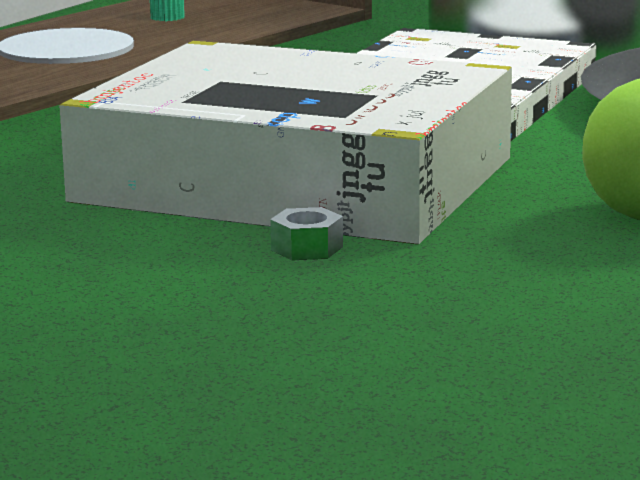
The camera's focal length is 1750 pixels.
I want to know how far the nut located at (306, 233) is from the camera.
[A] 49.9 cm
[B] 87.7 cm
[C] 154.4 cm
[B] 87.7 cm
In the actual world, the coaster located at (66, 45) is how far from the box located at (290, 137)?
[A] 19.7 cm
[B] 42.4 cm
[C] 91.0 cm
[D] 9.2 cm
[B] 42.4 cm
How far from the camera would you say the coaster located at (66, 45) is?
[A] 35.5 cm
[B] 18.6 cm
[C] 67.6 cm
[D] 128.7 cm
[D] 128.7 cm
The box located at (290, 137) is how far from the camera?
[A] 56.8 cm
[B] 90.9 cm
[B] 90.9 cm
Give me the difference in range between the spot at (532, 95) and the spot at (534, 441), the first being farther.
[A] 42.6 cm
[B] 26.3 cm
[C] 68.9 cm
[A] 42.6 cm
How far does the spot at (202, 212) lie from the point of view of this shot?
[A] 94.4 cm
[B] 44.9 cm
[A] 94.4 cm
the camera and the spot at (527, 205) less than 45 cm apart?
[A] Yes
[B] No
[B] No
